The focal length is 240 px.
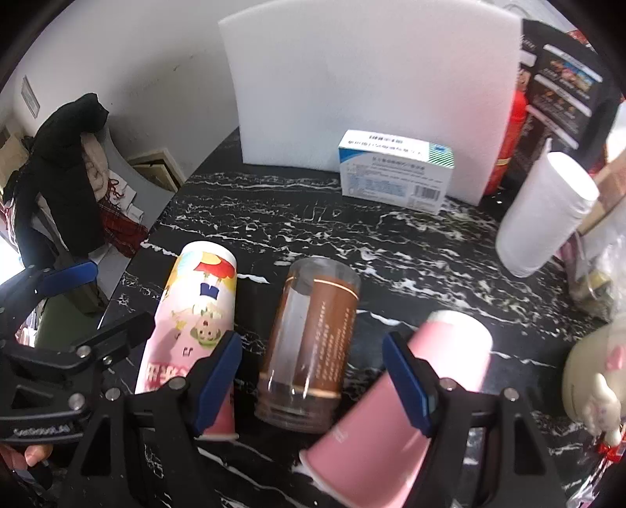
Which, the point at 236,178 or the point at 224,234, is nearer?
the point at 224,234

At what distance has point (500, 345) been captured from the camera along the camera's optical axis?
16.9 centimetres

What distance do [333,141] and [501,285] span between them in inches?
10.33

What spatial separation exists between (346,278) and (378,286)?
6.3cm

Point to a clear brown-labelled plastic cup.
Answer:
(313, 344)

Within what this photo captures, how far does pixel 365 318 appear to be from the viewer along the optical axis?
21.0cm

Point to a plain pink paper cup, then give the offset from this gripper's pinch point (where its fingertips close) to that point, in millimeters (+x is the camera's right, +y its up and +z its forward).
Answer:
[375, 435], offset (33, -51, -27)

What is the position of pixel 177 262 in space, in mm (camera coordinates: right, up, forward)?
(-121, 7, 193)

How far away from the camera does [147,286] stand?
0.27m

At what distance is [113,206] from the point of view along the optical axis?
0.61 meters

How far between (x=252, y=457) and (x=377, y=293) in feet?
0.63

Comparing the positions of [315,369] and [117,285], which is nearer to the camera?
[315,369]

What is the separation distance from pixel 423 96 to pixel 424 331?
22.2 cm

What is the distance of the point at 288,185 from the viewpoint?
0.31 meters

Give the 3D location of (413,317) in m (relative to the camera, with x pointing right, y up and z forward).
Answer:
(0.093, -0.044, 0.202)

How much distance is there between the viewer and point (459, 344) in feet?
0.41

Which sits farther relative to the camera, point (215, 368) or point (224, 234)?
point (224, 234)

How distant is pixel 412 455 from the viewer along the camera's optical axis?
0.09 m

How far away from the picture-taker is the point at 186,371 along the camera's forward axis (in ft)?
0.44
